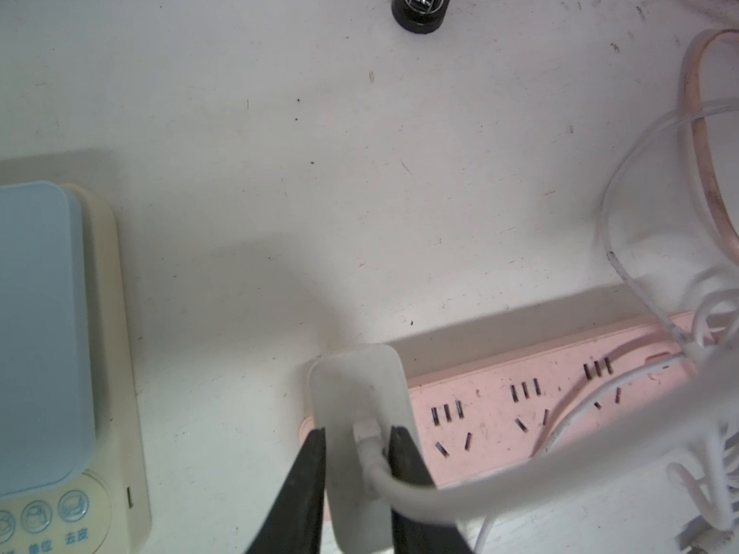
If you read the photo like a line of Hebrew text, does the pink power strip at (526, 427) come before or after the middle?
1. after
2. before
2
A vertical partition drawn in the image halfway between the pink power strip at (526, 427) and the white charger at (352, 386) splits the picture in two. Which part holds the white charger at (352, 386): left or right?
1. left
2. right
1
